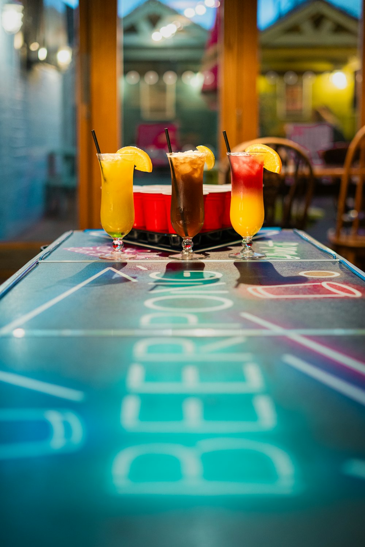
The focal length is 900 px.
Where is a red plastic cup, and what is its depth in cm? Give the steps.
Location: (154, 209)
Edge pixels: (150, 186), (158, 231)
Apparent size = √((158 - 150)² + (231 - 186)²) = 46 px
Physical size ≈ 9.2 cm
Distance from the camera = focal length × physical size / apparent size = 900 × 9.2 / 46 = 180.0 cm
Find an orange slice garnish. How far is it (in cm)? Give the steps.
Location: (267, 157)
Edge pixels: (250, 144), (280, 168)
Apparent size = √((280 - 250)² + (168 - 144)²) = 38 px
Physical size ≈ 7.5 cm
Distance from the camera = focal length × physical size / apparent size = 900 × 7.5 / 38 = 177.6 cm
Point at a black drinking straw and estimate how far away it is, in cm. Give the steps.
Location: (176, 183)
Edge pixels: (166, 127), (185, 237)
Apparent size = √((185 - 166)² + (237 - 127)²) = 112 px
Physical size ≈ 20.3 cm
Distance from the camera = focal length × physical size / apparent size = 900 × 20.3 / 112 = 163.1 cm
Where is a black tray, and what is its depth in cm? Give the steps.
Location: (177, 240)
Edge pixels: (123, 240), (241, 239)
Apparent size = √((241 - 123)² + (240 - 239)²) = 118 px
Physical size ≈ 24.2 cm
Distance from the camera = focal length × physical size / apparent size = 900 × 24.2 / 118 = 184.6 cm
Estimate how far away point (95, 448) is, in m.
1.035
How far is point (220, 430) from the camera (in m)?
1.058
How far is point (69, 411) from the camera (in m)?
1.075
